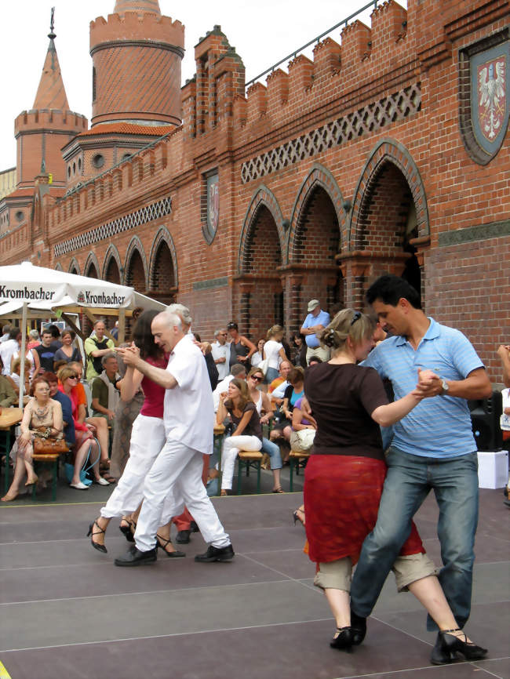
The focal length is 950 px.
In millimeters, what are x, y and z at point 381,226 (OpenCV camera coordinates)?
(2066, -1848, 15414)

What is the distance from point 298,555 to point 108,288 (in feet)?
22.0

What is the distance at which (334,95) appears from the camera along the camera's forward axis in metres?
15.9

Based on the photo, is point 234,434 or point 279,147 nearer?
point 234,434

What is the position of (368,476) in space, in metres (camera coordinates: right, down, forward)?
(0.53, 0.64, 4.43)

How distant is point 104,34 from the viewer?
4575 centimetres

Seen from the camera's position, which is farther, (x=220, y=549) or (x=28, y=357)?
(x=28, y=357)

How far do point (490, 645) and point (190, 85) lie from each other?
752 inches

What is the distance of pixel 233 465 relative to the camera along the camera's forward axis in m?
9.84

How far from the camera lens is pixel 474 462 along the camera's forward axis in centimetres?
446

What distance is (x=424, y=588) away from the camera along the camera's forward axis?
4301 mm

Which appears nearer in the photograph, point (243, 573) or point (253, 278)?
point (243, 573)

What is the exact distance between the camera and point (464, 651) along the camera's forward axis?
172 inches

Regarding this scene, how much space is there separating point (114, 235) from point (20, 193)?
41015 millimetres

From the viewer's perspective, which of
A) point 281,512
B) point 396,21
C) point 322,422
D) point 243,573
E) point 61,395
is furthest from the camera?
point 396,21

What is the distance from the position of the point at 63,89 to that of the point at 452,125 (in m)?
59.2

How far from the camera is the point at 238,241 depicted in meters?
20.0

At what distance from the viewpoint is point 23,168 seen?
68438 mm

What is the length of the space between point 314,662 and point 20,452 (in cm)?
564

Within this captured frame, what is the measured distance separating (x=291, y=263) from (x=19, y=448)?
9.20m

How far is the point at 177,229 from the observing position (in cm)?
2434

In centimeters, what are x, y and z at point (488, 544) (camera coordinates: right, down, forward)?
(179, 157, 724)

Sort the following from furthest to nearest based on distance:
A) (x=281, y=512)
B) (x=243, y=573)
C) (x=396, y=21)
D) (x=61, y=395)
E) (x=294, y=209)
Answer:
(x=294, y=209) → (x=396, y=21) → (x=61, y=395) → (x=281, y=512) → (x=243, y=573)
